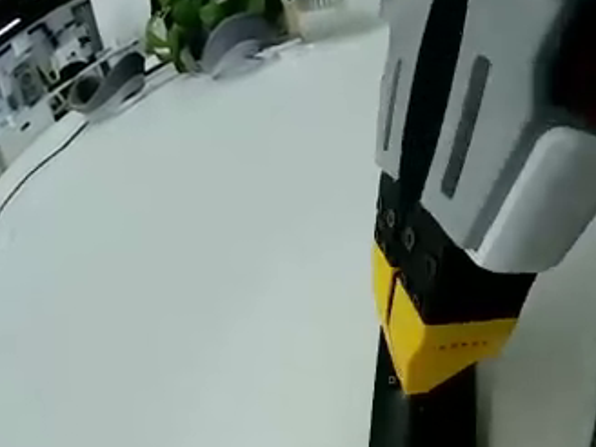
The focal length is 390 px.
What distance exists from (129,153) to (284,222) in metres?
0.275

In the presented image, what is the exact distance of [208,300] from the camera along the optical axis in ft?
0.656

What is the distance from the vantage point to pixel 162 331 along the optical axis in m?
0.194

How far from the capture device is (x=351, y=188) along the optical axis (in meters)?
0.239

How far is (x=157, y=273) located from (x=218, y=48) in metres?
0.379

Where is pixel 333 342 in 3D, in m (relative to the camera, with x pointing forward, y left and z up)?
(0.159, -0.015, -0.051)

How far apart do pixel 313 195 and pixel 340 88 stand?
18.3 centimetres

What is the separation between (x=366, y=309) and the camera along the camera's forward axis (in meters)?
0.167

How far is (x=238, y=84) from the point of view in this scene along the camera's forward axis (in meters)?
0.474

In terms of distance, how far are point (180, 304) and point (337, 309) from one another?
90 mm

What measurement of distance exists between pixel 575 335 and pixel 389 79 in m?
0.130

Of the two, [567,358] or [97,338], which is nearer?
[567,358]

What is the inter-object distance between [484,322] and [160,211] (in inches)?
10.21

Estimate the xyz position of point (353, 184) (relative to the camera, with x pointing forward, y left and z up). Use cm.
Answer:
(24.2, -3.4, 2.5)

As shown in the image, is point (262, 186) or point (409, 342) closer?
point (409, 342)

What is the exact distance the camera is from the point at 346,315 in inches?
6.62

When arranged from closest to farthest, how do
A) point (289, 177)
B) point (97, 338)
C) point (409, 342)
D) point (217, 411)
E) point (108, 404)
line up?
point (409, 342)
point (217, 411)
point (108, 404)
point (97, 338)
point (289, 177)

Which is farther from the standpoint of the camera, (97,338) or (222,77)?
(222,77)

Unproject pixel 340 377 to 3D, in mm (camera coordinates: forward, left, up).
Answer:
(146, -16, -62)

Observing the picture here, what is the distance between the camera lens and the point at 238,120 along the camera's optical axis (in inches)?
14.67

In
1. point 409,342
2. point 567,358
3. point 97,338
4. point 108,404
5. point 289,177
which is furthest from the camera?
point 289,177

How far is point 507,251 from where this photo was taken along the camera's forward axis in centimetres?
5.6

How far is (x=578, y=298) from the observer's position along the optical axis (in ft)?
0.458
